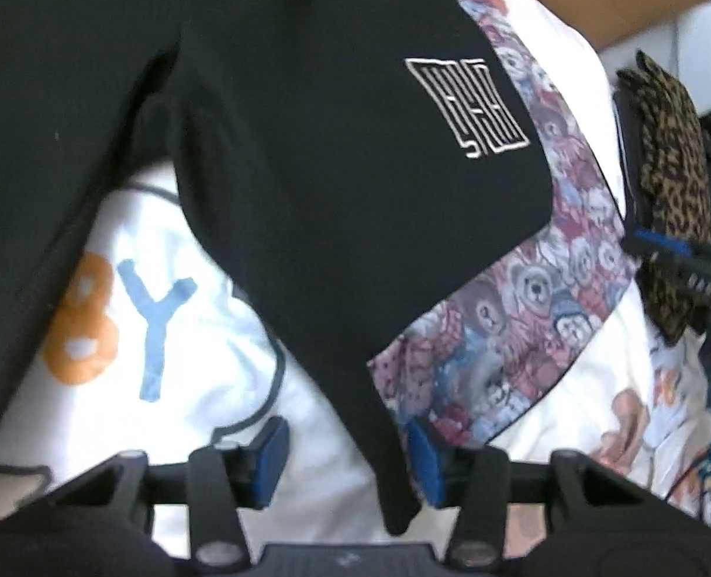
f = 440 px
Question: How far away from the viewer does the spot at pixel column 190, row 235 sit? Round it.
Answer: About 0.15 meters

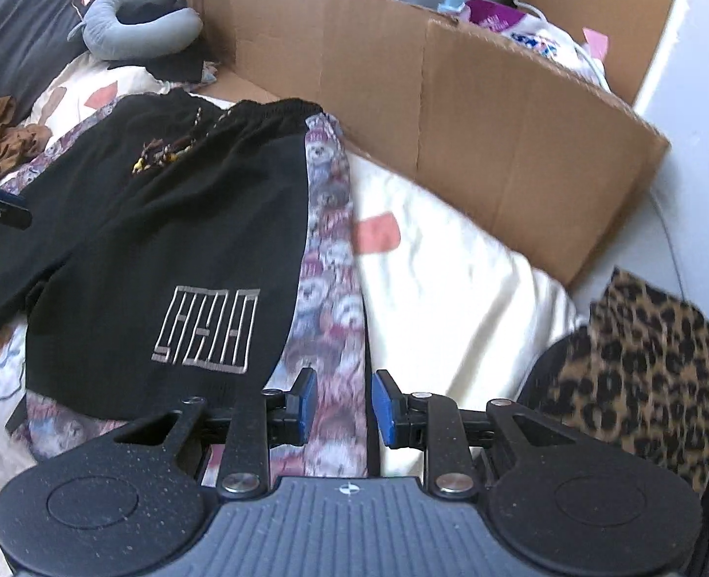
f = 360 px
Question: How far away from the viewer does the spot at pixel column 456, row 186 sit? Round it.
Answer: About 0.39 meters

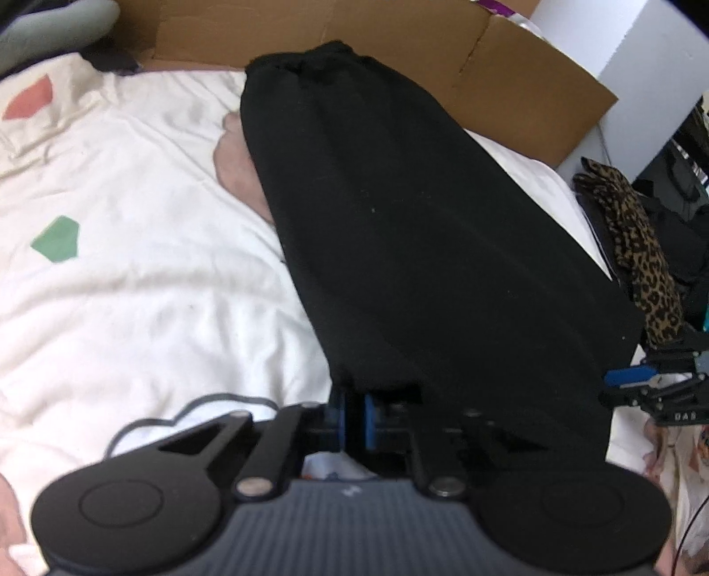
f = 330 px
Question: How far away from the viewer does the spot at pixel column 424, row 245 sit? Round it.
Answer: About 0.23 meters

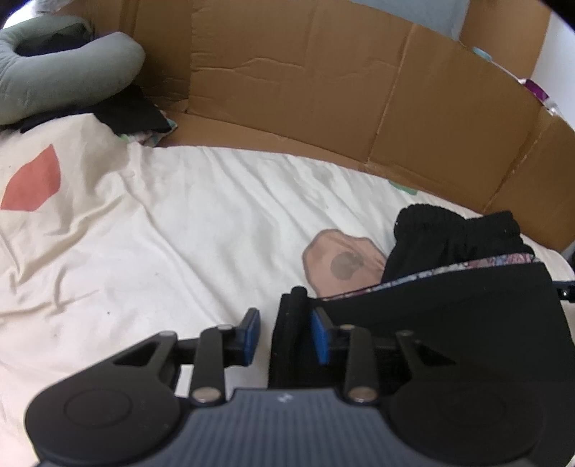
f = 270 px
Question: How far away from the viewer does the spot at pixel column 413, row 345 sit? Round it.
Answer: About 0.08 meters

